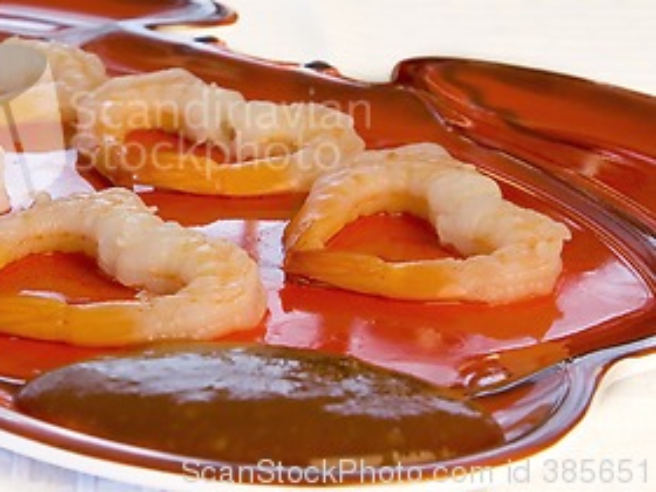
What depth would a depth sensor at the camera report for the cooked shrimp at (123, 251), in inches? 24.0 in
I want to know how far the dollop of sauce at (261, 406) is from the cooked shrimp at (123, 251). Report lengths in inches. 2.8 in
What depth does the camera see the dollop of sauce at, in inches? 21.6 in
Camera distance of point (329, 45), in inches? 32.1 in
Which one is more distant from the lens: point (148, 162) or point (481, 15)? point (481, 15)
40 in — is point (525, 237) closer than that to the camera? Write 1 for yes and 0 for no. 1
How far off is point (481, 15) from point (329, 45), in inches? 2.0 in
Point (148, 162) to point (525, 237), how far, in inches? 3.7 in
